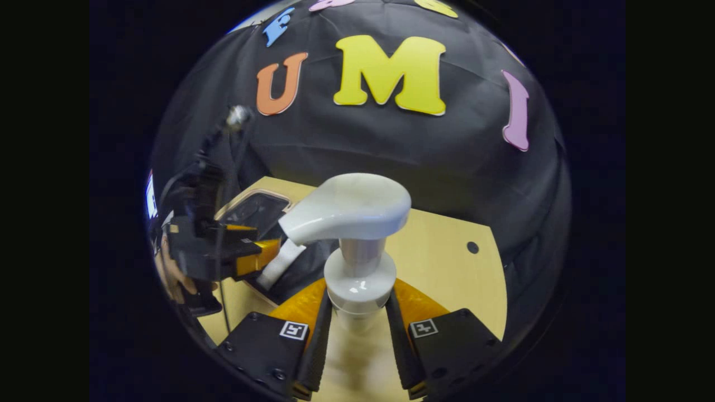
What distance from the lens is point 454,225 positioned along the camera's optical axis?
54.7 centimetres

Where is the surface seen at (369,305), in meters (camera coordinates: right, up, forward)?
(0.006, -0.075, 0.093)

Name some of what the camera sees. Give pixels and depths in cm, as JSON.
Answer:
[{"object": "white pump-top bottle", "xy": [352, 223], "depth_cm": 6.1}]

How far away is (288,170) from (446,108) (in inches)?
27.98

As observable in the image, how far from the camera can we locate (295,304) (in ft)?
0.30

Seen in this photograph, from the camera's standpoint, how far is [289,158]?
2.353 feet

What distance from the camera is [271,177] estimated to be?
832mm

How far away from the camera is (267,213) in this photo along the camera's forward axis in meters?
0.50

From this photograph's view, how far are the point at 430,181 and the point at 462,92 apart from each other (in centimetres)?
35.4

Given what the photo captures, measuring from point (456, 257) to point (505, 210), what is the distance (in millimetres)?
340

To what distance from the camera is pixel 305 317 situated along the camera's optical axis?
78mm

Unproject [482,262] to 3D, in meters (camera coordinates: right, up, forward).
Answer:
(0.372, -0.205, 0.401)

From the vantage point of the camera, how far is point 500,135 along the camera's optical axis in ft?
1.18

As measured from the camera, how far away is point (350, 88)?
454mm

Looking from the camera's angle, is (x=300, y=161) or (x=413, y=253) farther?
(x=300, y=161)

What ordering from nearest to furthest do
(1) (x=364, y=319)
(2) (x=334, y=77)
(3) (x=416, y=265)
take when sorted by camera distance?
(1) (x=364, y=319) < (3) (x=416, y=265) < (2) (x=334, y=77)

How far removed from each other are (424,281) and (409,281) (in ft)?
0.13

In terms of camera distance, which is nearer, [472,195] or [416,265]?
[416,265]
